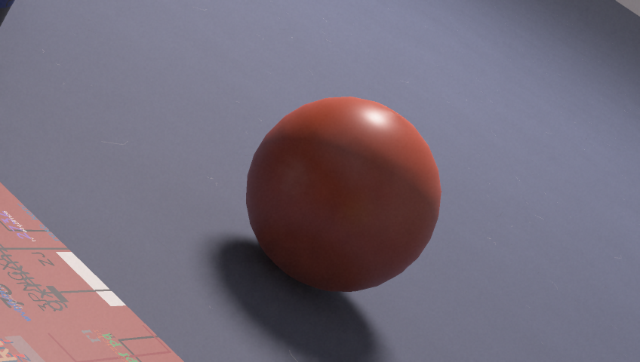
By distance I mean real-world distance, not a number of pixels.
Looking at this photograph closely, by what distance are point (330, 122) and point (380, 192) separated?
0.081 ft

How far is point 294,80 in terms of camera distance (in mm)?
621

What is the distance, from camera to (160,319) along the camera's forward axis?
319mm

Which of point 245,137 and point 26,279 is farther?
point 245,137

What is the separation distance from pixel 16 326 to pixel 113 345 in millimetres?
19

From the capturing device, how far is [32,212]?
333mm

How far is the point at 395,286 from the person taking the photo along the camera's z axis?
1.438 ft

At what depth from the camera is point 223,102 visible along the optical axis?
51.9 cm

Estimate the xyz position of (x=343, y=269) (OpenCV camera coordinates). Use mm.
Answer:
(6, 25, 371)

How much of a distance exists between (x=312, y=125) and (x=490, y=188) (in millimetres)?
293

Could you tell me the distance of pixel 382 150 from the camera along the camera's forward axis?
1.203ft

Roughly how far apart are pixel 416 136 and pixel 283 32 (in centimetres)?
33.6

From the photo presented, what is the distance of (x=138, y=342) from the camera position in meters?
0.236

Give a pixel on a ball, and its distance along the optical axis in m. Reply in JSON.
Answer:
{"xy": [343, 194], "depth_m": 0.362}

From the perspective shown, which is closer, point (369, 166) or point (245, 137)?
point (369, 166)

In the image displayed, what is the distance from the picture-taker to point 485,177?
2.189 ft

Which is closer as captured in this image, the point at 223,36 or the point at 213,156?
the point at 213,156

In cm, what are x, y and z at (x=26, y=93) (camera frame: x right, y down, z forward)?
(-8.9, -2.6, 40.5)
